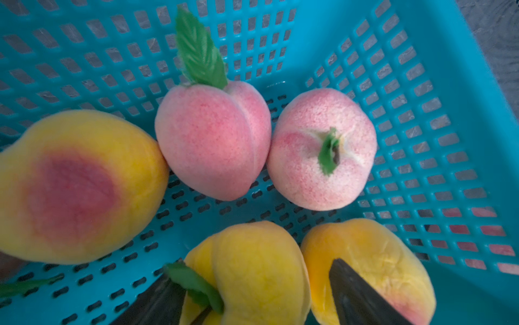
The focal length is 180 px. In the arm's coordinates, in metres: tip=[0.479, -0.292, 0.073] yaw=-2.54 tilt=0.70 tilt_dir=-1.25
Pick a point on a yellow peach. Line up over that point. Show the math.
Yellow peach: pixel (246, 275)
Spot straight below the gripper: (257, 267)
Offset right in the image ≈ -0.007 m
Offset up in the image ≈ 0.000 m
Image right, in the arm's axes = (cos(yaw), sin(yaw)) = (cos(-2.54), sin(-2.54)) = (-0.824, -0.566)
Image up, in the arm's axes = (-sin(yaw), cos(yaw)) = (0.566, -0.824)
Move = offset right × image right + offset up × image up = -0.007 × (-0.824, -0.566) + 0.000 × (0.566, -0.824) = (0.006, 0.004) m
Goal = tip + move = (0.479, -0.292) + (0.006, 0.004) = (0.485, -0.288) m
Distance to move = √(0.006² + 0.004²) = 0.007 m
Already lined up (within 0.02 m)? 0.007 < 0.02, so yes
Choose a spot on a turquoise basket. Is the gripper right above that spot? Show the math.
Turquoise basket: pixel (421, 141)
Spot straight below the gripper: (257, 267)
Offset right in the image ≈ 0.103 m
Offset up in the image ≈ 0.067 m
Image right, in the arm's axes = (cos(yaw), sin(yaw)) = (cos(-2.54), sin(-2.54)) = (-0.824, -0.566)
Image up, in the arm's axes = (-sin(yaw), cos(yaw)) = (0.566, -0.824)
Move = offset right × image right + offset up × image up = 0.103 × (-0.824, -0.566) + 0.067 × (0.566, -0.824) = (-0.047, -0.114) m
Goal = tip + move = (0.479, -0.292) + (-0.047, -0.114) = (0.432, -0.406) m
Distance to move = √((-0.047)² + (-0.114)²) = 0.123 m
Lined up (within 0.02 m)? 0.123 ≥ 0.02, so no
